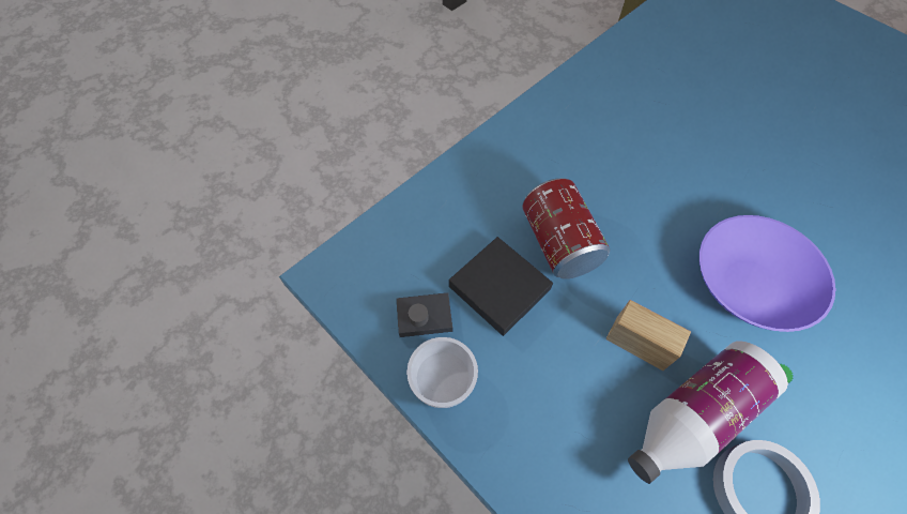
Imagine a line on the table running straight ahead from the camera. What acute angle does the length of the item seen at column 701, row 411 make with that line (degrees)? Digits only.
54

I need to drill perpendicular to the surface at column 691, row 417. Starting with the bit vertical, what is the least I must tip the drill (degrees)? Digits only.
14

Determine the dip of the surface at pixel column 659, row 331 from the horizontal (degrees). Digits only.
0

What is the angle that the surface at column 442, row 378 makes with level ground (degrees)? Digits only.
0

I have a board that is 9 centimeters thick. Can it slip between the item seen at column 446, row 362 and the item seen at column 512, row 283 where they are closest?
No.

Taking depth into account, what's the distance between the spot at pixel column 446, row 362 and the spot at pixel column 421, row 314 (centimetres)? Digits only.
6

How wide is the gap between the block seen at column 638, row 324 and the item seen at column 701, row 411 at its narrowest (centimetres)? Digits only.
2

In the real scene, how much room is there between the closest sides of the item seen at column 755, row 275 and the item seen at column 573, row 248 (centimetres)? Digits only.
11

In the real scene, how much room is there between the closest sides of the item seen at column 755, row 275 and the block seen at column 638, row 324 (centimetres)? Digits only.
6

